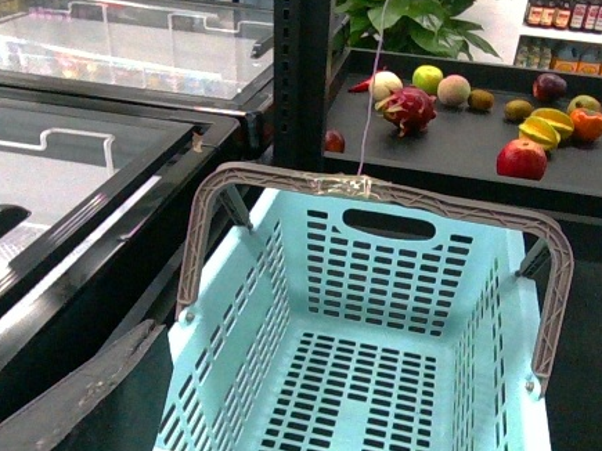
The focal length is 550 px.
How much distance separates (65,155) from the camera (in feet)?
3.107

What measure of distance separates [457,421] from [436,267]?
0.175 m

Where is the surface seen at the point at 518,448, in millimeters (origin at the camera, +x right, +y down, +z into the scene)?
(148, 153, 362)

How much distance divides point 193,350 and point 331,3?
58.7 centimetres

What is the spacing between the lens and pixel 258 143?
964mm

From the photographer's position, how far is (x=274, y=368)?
64.3cm

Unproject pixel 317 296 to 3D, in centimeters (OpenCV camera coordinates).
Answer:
(2.2, 9.0, 69.9)

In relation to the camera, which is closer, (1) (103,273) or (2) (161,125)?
(1) (103,273)

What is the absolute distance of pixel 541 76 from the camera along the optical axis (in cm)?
149.4

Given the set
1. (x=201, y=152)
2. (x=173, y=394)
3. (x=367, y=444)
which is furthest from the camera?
(x=201, y=152)

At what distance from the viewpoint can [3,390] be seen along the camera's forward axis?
1.487 ft

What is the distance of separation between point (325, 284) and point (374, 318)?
0.077 meters

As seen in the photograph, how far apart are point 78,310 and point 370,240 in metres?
0.319

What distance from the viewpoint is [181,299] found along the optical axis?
442 mm

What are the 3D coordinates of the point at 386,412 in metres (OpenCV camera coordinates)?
(0.096, 0.210, 0.606)

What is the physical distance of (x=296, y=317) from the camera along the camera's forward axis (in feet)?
2.335

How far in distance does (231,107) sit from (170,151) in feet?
0.572

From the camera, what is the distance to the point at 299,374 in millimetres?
650

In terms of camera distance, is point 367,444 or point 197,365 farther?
point 367,444

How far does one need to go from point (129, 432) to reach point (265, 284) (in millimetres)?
516

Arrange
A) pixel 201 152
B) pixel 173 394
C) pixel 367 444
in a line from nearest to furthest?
pixel 173 394, pixel 367 444, pixel 201 152

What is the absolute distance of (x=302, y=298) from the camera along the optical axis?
2.303ft
